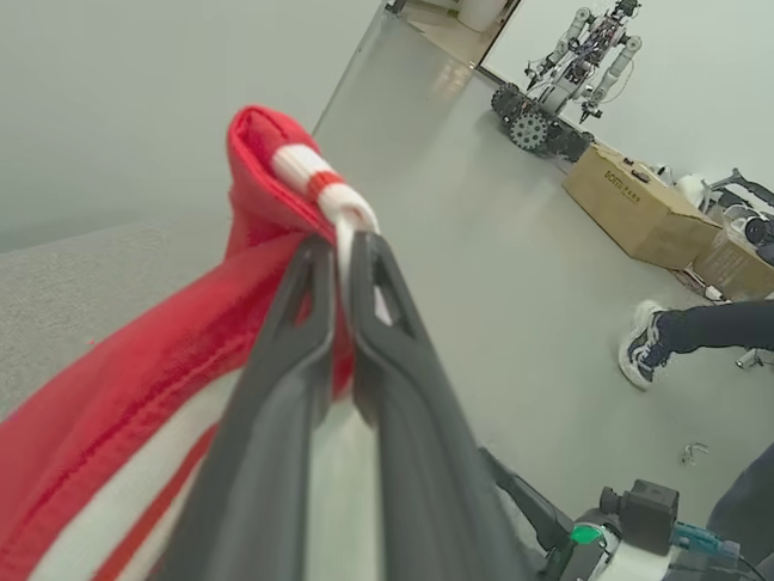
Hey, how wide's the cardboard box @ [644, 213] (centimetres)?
About 36.5 cm
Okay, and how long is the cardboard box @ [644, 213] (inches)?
About 31.1 in
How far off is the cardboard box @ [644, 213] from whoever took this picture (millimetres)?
About 2847 mm
